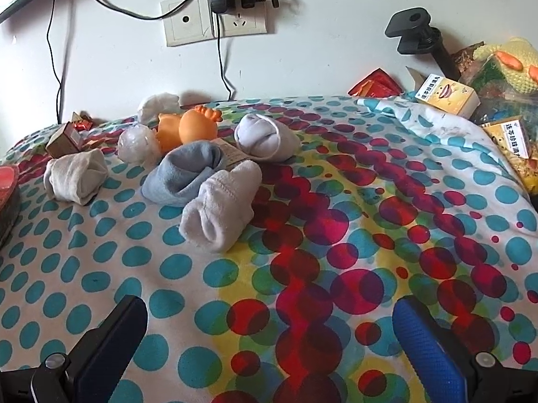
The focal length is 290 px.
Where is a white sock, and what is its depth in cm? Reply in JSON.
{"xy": [214, 220], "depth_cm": 19.2}
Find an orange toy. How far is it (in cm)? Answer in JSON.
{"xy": [198, 124], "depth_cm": 30.7}
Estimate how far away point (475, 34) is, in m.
0.36
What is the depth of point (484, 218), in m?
0.20
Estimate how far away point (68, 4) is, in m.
0.34
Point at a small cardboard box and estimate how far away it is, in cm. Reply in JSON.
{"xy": [450, 96], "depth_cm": 31.9}
